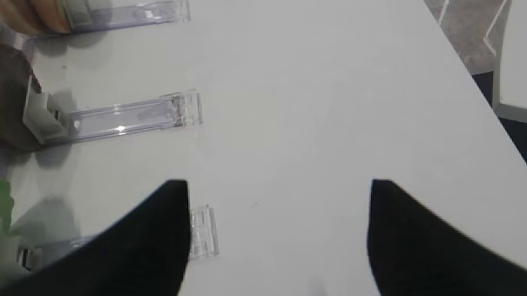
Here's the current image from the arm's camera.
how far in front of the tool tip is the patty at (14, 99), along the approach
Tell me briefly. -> Looks like 8.6 in.
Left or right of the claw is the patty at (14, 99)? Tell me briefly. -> The patty at (14, 99)? left.
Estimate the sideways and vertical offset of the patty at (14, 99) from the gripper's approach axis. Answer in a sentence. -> The gripper should go 8.3 in to the left and 1.6 in down.
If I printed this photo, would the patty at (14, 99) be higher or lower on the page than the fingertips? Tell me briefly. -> In the photo, the patty at (14, 99) appears higher than the fingertips.
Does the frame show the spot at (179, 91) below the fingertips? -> No.
